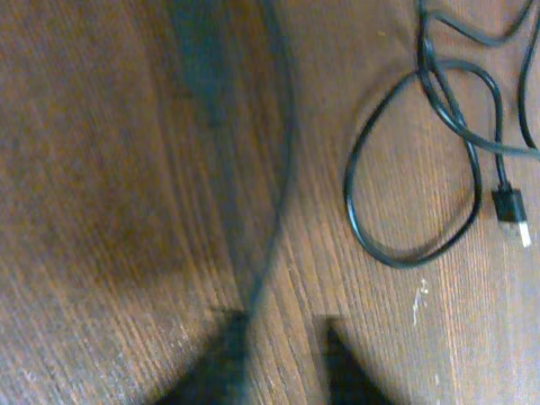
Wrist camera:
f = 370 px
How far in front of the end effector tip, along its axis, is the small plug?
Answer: 3.9 inches
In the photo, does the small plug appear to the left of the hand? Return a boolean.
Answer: False
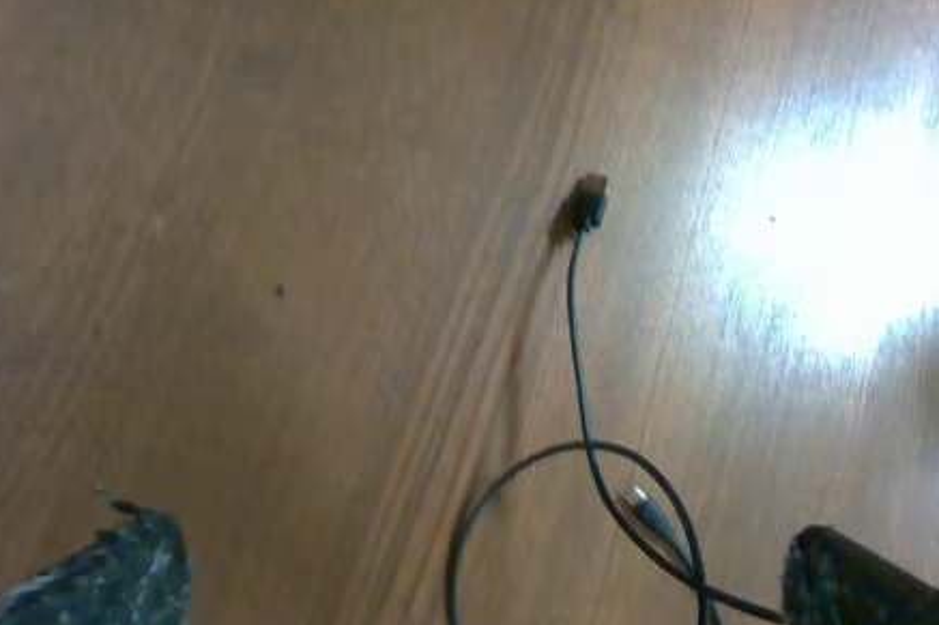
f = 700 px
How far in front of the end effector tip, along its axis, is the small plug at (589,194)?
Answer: 10.2 inches
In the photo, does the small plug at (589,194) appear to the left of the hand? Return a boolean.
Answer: False
